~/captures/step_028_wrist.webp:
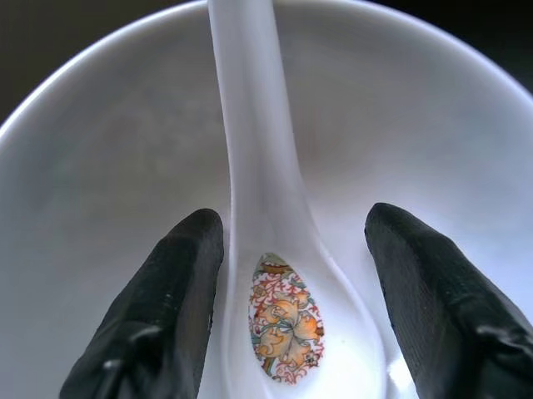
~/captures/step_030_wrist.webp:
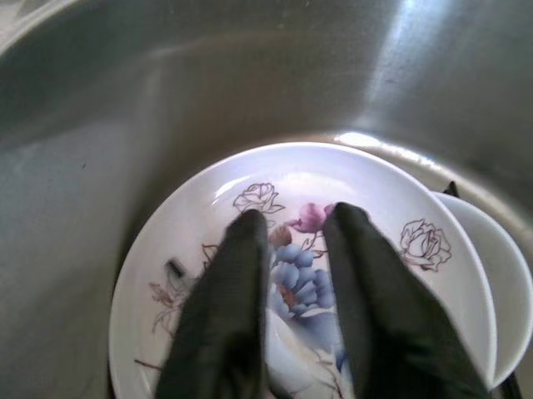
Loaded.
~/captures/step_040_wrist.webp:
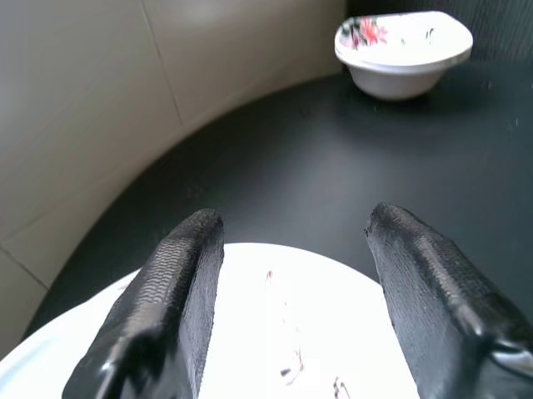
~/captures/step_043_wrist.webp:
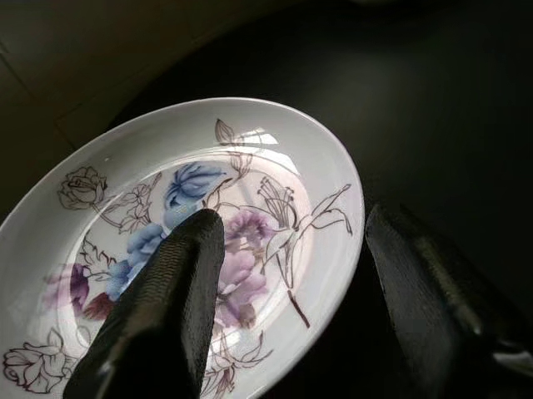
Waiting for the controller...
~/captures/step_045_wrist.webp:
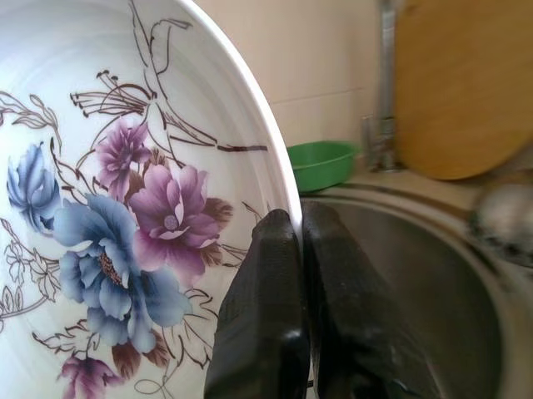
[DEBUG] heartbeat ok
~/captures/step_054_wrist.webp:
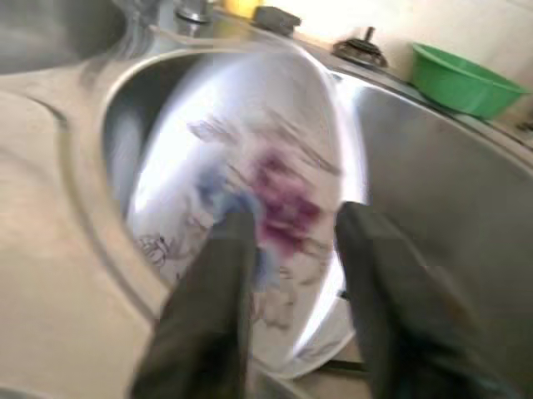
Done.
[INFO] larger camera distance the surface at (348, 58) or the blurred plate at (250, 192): surface at (348, 58)
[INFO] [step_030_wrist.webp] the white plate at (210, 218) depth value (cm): 19.8
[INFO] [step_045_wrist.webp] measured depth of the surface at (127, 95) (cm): 13.2
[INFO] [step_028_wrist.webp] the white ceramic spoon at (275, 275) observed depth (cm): 11.0
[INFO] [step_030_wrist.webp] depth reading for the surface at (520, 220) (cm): 22.3
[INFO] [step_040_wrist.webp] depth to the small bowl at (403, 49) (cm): 38.3
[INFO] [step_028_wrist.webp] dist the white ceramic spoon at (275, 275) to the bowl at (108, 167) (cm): 6.1
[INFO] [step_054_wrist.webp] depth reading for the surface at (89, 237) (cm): 11.0
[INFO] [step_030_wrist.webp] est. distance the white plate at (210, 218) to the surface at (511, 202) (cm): 20.5
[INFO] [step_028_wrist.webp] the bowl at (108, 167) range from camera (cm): 9.7
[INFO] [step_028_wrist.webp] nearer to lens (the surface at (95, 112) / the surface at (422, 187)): surface at (95, 112)
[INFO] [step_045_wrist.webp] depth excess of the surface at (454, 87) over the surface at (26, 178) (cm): 25.9
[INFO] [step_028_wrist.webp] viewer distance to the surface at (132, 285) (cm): 6.3
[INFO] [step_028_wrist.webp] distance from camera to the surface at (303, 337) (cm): 10.6
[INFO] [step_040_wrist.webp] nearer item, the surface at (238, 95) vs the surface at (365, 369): surface at (365, 369)
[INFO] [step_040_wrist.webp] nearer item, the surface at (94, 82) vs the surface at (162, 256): surface at (162, 256)
